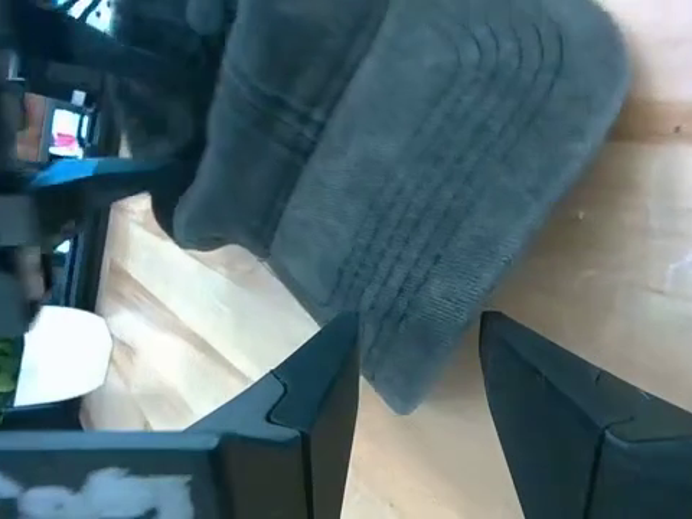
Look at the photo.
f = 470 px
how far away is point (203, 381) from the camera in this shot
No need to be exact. 30 cm
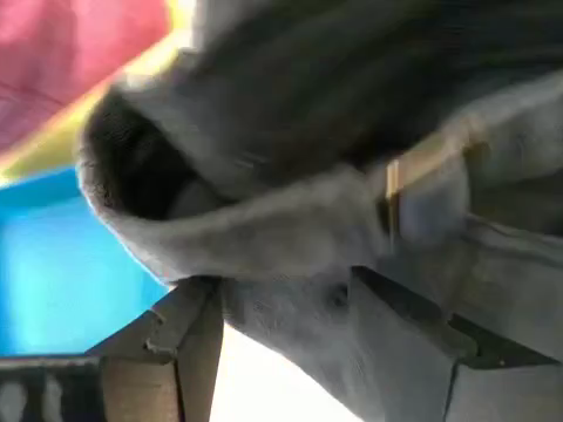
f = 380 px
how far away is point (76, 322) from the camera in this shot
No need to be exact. 33 cm
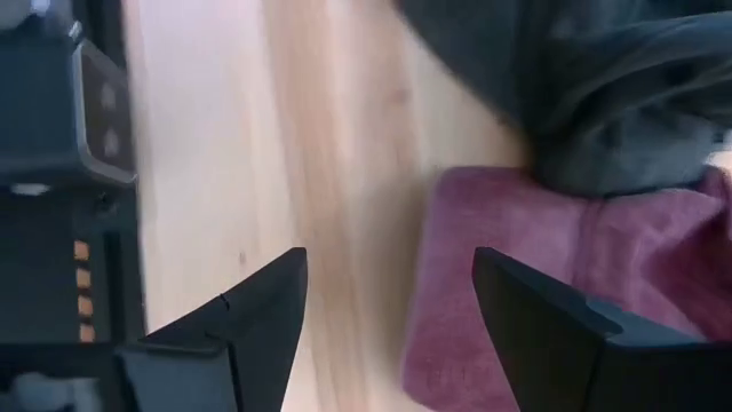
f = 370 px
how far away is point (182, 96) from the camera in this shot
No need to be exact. 18 cm
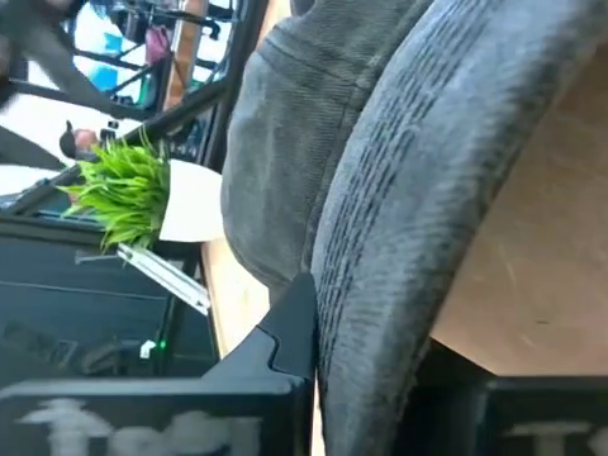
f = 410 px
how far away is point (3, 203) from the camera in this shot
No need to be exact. 45 cm
